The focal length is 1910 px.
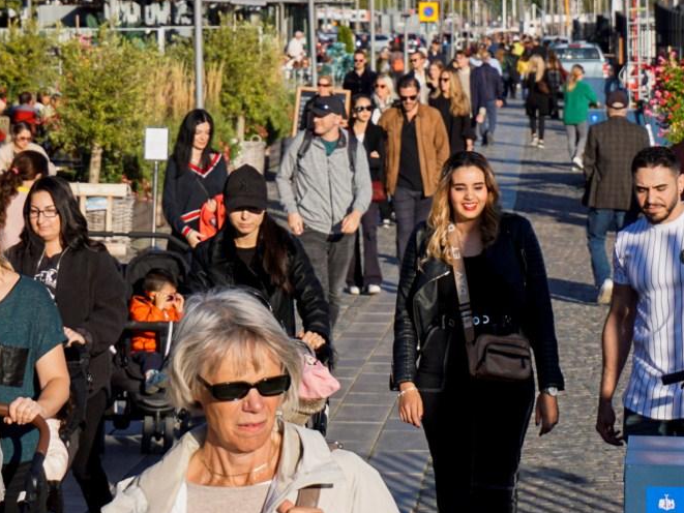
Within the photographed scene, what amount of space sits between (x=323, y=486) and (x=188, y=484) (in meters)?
0.30

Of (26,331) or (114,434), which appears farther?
(114,434)

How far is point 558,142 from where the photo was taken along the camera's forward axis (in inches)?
1458

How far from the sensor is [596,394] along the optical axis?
1181 centimetres

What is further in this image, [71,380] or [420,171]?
[420,171]

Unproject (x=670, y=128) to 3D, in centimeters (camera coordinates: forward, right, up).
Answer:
(2190, 374, 146)

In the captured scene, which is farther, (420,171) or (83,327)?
(420,171)

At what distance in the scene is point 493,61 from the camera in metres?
45.0

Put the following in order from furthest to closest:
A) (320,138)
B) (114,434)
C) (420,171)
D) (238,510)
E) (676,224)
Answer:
(420,171), (320,138), (114,434), (676,224), (238,510)

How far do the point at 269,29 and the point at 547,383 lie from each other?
30.6 meters

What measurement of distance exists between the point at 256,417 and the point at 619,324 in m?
3.69

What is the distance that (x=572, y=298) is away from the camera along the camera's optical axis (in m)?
16.3

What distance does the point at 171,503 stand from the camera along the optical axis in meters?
3.77

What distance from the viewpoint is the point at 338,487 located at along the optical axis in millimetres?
3740

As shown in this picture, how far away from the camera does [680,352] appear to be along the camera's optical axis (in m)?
7.00

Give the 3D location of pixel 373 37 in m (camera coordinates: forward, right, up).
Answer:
(42.23, 0.69, 4.86)

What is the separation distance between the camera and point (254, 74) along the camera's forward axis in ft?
94.4

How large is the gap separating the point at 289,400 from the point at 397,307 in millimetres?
2998

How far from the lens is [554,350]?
272 inches

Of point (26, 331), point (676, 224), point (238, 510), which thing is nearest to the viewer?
point (238, 510)

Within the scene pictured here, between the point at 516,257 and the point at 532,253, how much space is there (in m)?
0.07

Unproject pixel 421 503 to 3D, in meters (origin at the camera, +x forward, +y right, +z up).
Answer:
(8.98, 0.37, -1.15)

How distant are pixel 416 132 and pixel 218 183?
332cm
